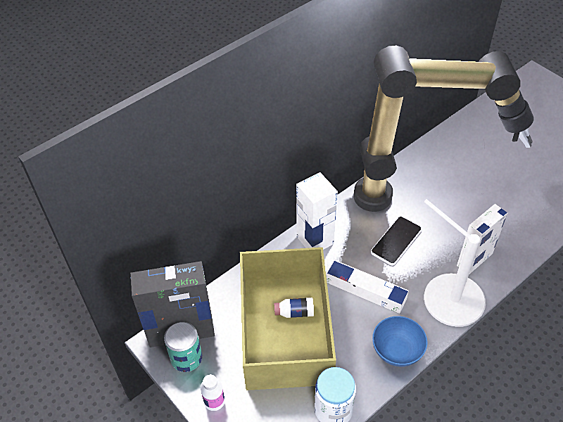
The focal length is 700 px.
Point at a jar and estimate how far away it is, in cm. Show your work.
Position in the image: (334, 395)
Edges: (315, 394), (355, 394)
Size in the image = 355 - 315 = 40 px
Actual size: about 8.2 cm
Depth = focal length * actual size / size in the image = 700 * 8.2 / 40 = 143.5 cm
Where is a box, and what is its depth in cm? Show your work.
Position in the image: (316, 212)
Edges: (296, 211), (336, 211)
Size in the image = 336 - 296 = 40 px
Actual size: about 10.0 cm
Depth = focal length * actual size / size in the image = 700 * 10.0 / 40 = 175.0 cm
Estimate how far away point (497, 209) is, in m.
1.680
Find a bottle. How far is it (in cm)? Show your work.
Position in the image: (212, 393)
Edges: (202, 395), (223, 390)
Size in the image = sqrt((223 - 202)^2 + (395 - 390)^2) = 22 px
Actual size: about 4.5 cm
Depth = focal length * actual size / size in the image = 700 * 4.5 / 22 = 143.2 cm
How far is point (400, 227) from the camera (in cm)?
185.6
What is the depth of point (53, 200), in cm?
147.0
